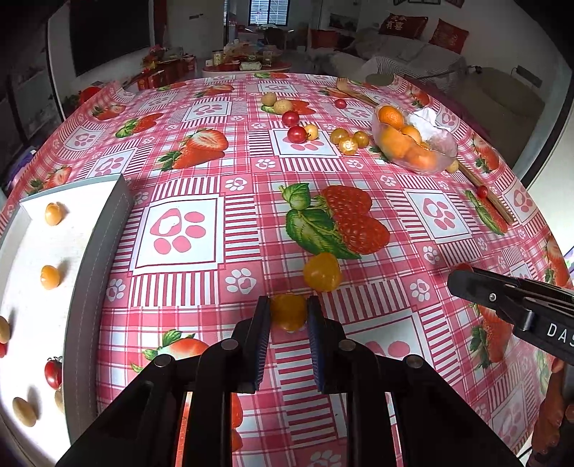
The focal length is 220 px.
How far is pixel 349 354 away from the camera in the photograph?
0.237 ft

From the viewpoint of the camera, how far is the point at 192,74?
8.070 ft

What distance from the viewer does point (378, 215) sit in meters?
0.18

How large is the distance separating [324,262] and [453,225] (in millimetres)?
171

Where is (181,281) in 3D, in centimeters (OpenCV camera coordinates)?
(-7.1, 2.4, 13.3)

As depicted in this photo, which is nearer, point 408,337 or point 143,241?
point 408,337

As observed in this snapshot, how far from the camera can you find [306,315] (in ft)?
0.39

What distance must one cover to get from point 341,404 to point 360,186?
18.5 centimetres

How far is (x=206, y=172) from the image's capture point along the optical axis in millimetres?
195

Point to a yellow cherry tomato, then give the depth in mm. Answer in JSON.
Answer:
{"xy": [289, 311], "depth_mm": 116}

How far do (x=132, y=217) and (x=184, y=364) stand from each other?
0.496 feet

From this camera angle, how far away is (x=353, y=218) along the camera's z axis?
17.8cm

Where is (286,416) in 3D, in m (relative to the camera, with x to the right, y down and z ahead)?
(-0.002, 0.093, 0.094)

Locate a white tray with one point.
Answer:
(22,287)

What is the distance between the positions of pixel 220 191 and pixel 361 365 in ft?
0.56

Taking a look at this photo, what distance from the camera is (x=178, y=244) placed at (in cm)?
14.8

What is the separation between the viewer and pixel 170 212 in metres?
0.16

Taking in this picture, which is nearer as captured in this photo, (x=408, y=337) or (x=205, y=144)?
(x=408, y=337)

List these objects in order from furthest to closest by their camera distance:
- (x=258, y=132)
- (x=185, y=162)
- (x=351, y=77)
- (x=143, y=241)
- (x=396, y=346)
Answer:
1. (x=351, y=77)
2. (x=258, y=132)
3. (x=185, y=162)
4. (x=143, y=241)
5. (x=396, y=346)
